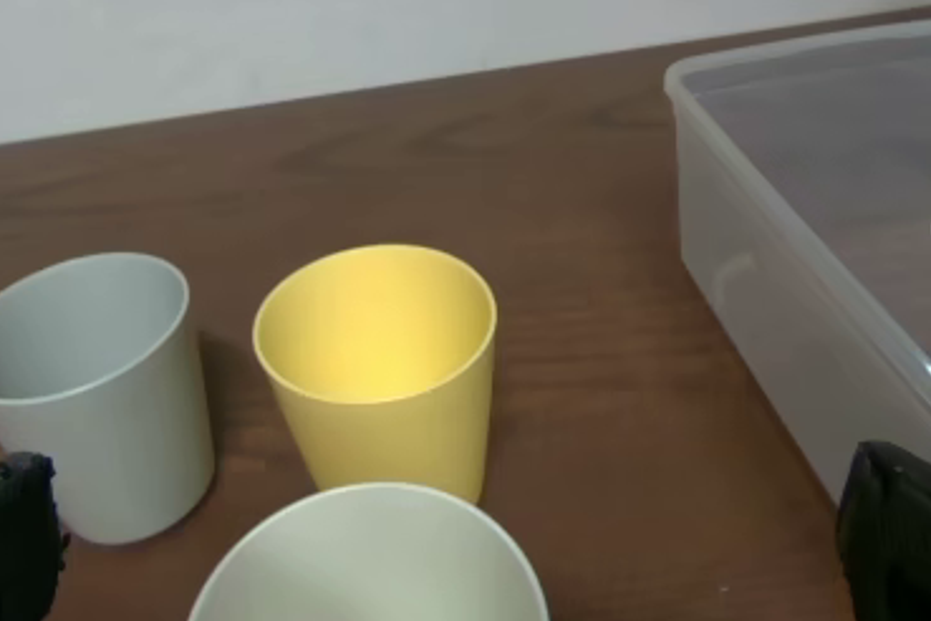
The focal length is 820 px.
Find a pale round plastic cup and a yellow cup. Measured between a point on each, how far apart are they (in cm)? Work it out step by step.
Pale round plastic cup: pixel (69, 364), depth ≈ 30.5 cm
Yellow cup: pixel (372, 329), depth ≈ 30.0 cm
Difference in the image plane ≈ 11.5 cm
Depth difference = 30.5 − 30.0 = 0.5 cm
Straight-line distance = √(difference in the image plane² + depth difference²) = √(11.5² + 0.5²) = 11.5 cm
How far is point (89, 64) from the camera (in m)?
0.561
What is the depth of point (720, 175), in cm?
31.3
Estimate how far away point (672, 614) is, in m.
0.252
